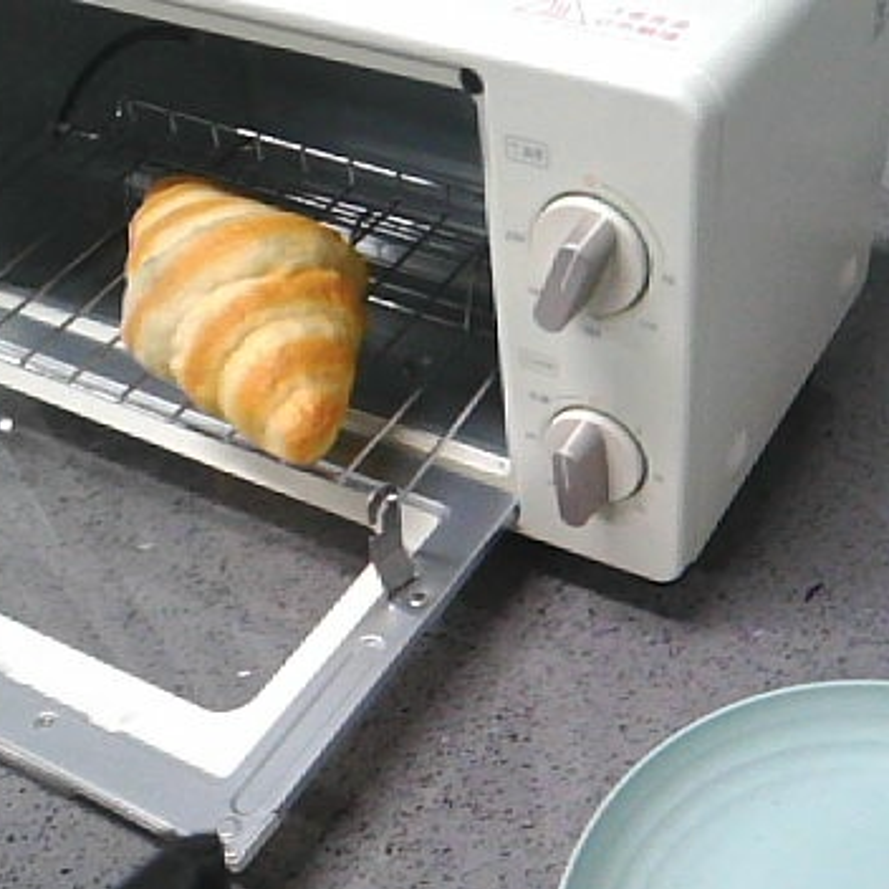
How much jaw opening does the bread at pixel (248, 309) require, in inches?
3.2in
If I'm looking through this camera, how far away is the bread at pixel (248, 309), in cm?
39.6cm
